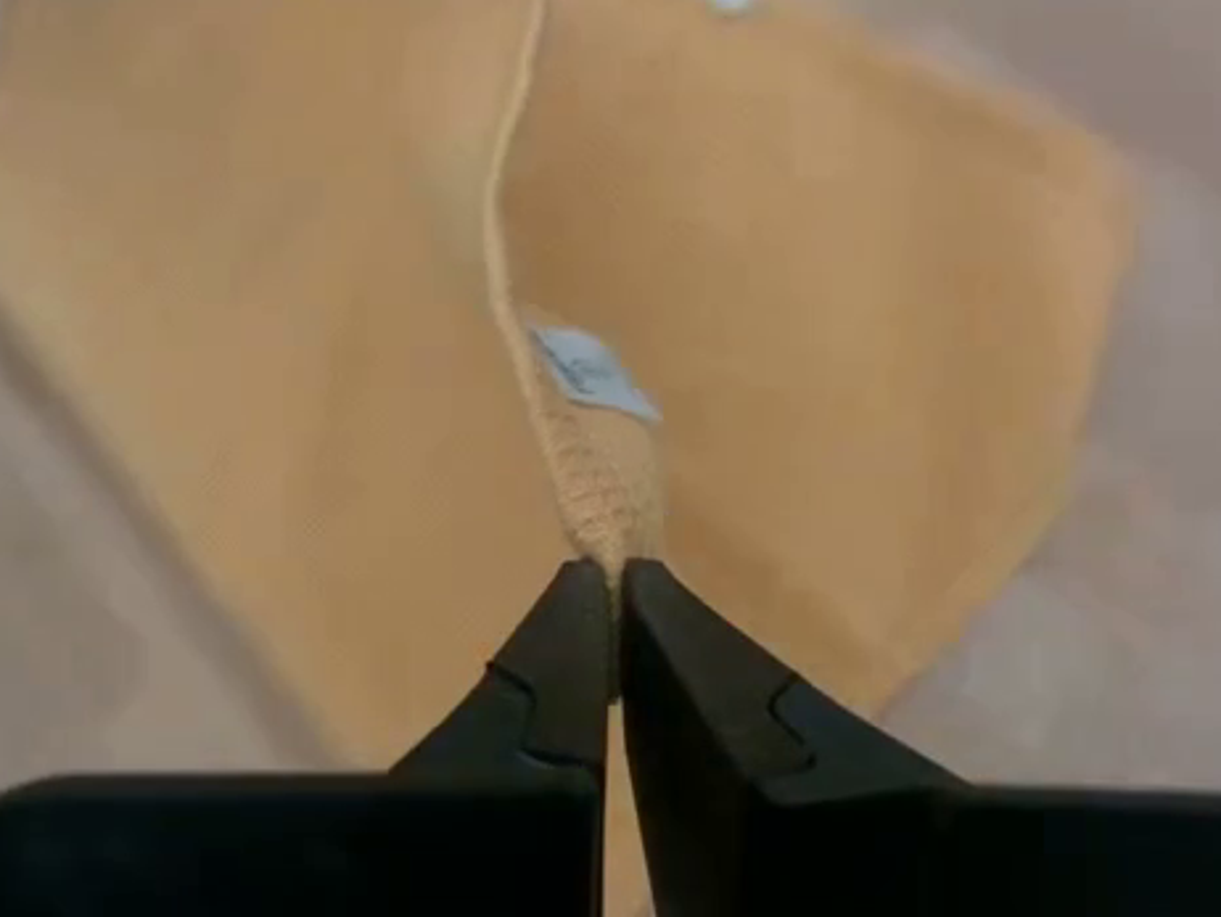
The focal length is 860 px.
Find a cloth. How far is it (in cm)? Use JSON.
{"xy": [315, 173], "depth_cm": 40.1}
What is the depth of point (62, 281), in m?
0.433
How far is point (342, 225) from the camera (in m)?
0.392
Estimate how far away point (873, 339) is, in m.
0.319
